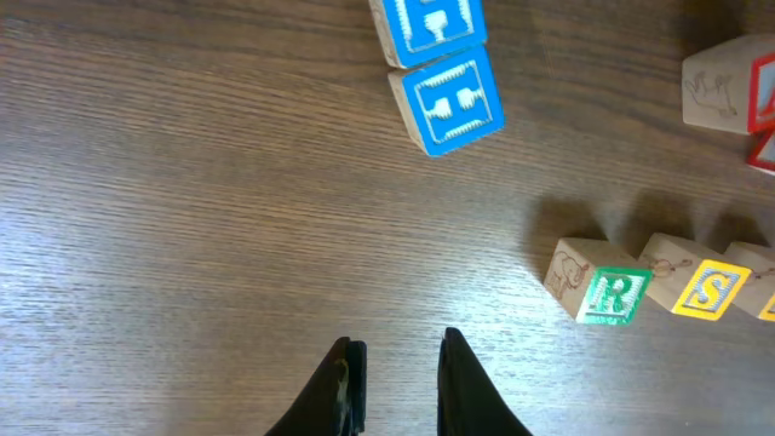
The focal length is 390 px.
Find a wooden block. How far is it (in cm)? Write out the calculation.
Location: (728, 72)
Edge pixels: (728, 41), (728, 131)
Span in the image = 131 - 41 = 90 px
True span ≈ 3.8 cm
Depth = focal length · true span / span in the image = 390 · 3.8 / 90 = 16.5 cm
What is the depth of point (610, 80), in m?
0.172
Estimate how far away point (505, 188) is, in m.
0.184
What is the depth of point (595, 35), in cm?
16.4
